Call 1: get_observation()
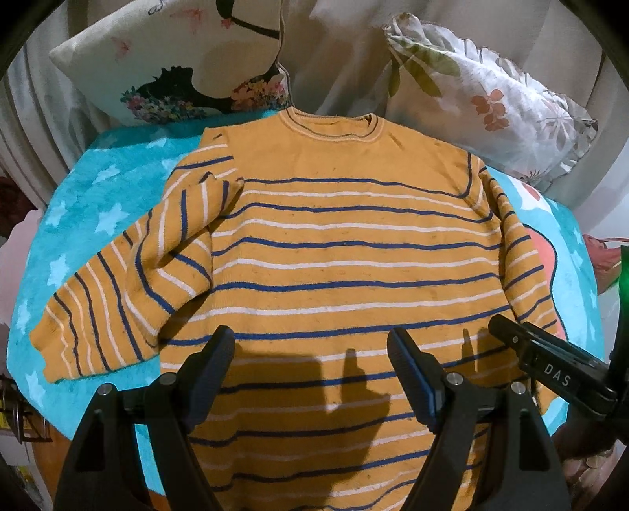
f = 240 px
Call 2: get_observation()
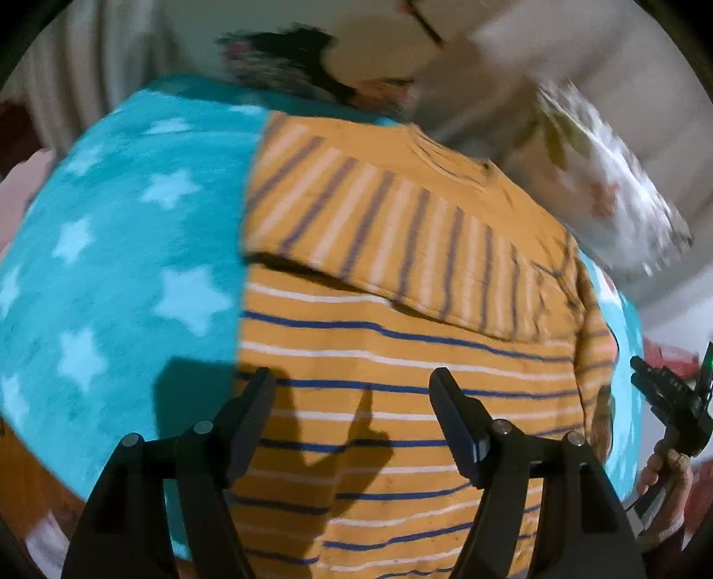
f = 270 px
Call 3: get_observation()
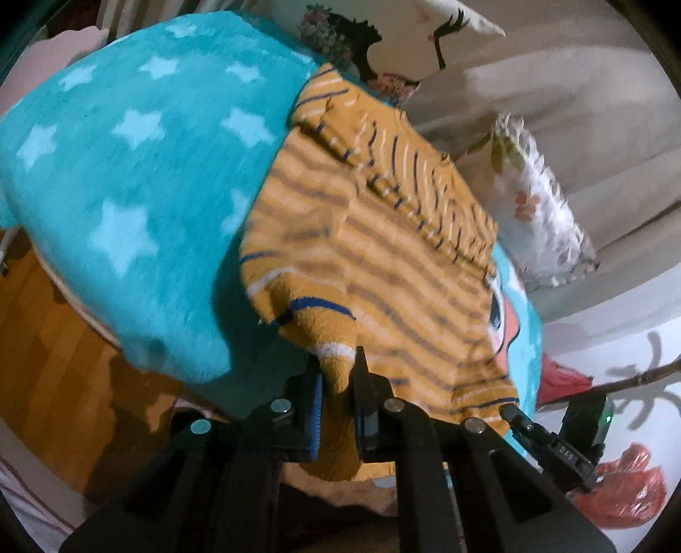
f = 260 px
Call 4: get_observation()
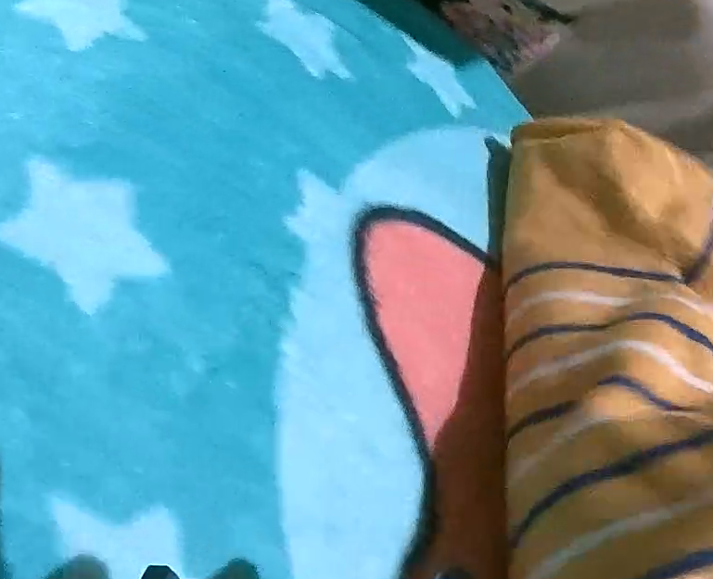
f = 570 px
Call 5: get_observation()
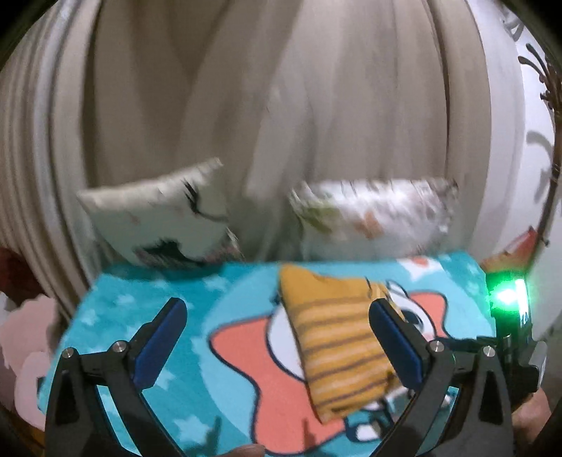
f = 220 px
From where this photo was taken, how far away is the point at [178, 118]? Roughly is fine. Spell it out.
thirty-seven centimetres

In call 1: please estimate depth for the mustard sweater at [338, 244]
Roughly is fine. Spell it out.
twenty-two centimetres

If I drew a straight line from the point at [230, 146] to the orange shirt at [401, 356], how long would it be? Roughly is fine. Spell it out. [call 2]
twenty-five centimetres

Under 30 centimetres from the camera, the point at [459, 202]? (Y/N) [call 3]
N

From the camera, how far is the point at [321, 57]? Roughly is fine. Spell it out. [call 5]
thirty-three centimetres

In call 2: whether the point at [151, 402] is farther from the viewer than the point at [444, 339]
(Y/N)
N

